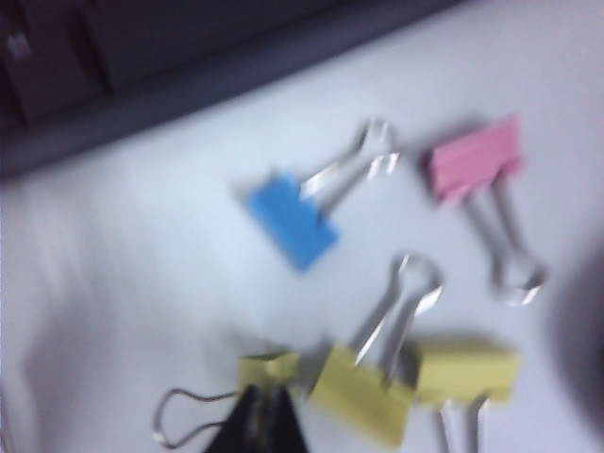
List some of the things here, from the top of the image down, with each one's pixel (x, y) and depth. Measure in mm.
1. pink binder clip: [458, 167], 120 mm
2. blue binder clip: [285, 208], 120 mm
3. yellow binder clip: [477, 374], 114 mm
4. yellow binder clip: [377, 404], 112 mm

